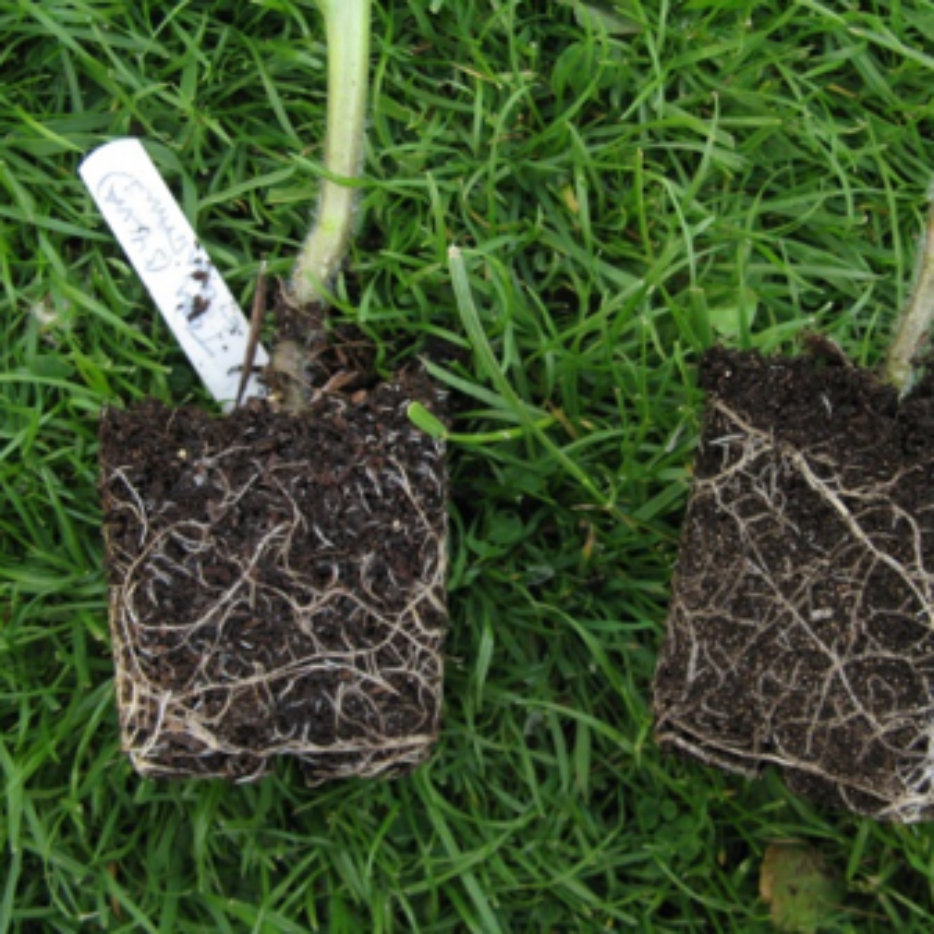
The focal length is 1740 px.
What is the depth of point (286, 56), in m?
0.390
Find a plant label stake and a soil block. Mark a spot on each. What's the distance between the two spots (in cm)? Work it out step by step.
Plant label stake: pixel (173, 267), depth ~ 38.8 cm
Soil block: pixel (866, 583), depth ~ 34.1 cm
Difference across the image ~ 16.3 cm
Depth difference = 38.8 - 34.1 = 4.7 cm
Distance = sqrt(difference across the image**2 + depth difference**2) = sqrt(16.3**2 + 4.7**2) = 17.0 cm
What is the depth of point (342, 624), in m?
0.354
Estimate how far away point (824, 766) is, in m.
0.348
